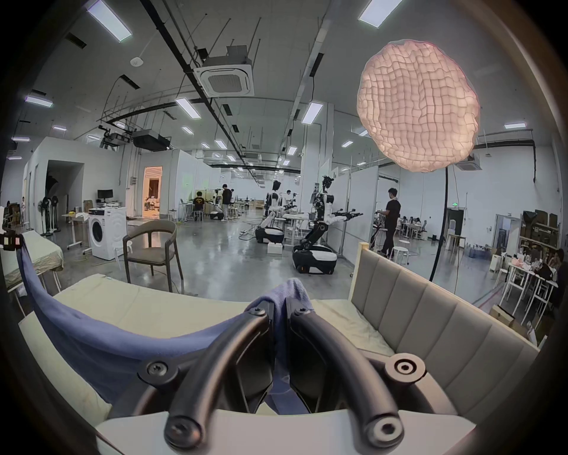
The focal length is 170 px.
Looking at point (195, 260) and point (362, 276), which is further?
point (195, 260)

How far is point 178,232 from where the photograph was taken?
14.548 feet

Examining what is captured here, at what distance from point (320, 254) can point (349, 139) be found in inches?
292.69

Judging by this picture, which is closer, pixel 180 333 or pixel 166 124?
pixel 180 333

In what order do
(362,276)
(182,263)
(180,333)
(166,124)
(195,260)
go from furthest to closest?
(166,124) → (195,260) → (182,263) → (362,276) → (180,333)

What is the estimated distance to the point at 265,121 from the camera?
22.431 feet

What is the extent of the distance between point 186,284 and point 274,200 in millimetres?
2746

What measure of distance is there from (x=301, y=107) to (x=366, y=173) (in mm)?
4949

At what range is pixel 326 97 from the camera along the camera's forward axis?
477.7cm

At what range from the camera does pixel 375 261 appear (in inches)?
31.64

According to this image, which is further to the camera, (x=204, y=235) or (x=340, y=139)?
(x=340, y=139)

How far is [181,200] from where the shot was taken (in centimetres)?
638.7

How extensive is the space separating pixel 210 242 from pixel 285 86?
5.480 metres

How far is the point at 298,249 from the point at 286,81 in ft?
17.284

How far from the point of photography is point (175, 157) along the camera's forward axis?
19.154 feet

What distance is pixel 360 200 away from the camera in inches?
108.36

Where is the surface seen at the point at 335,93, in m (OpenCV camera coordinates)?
(1.758, -4.594, 4.365)

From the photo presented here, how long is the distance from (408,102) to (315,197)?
204.6 cm

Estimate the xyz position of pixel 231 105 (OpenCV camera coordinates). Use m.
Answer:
(-2.234, -5.118, 5.636)

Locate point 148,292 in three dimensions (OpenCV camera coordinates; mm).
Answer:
(-861, 407, 782)

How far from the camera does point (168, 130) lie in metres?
6.108

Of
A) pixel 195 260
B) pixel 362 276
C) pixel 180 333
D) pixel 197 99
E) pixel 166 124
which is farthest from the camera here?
pixel 166 124

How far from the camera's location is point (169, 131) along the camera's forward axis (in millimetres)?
6188
